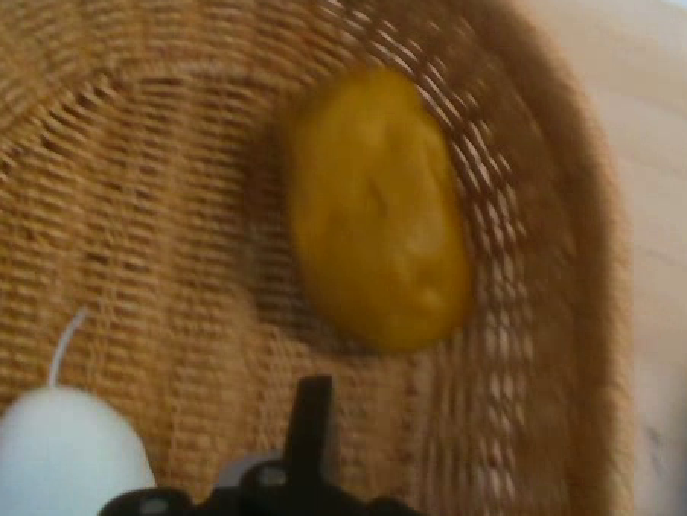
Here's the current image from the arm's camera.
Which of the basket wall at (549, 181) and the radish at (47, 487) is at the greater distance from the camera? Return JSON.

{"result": "basket wall"}

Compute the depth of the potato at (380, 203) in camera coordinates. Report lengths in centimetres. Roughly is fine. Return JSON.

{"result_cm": 28}

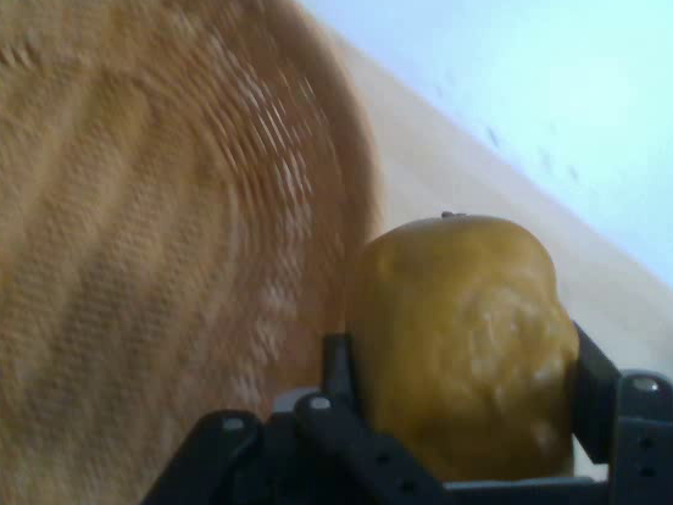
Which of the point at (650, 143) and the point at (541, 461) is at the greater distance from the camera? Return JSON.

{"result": "point at (650, 143)"}

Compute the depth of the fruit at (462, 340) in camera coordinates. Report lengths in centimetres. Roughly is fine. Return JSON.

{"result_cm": 15}

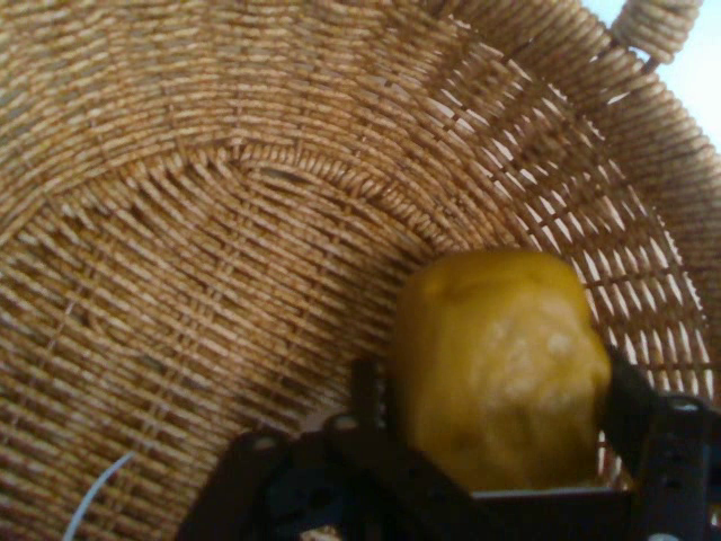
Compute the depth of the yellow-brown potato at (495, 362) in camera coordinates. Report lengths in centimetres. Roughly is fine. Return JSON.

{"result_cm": 17}

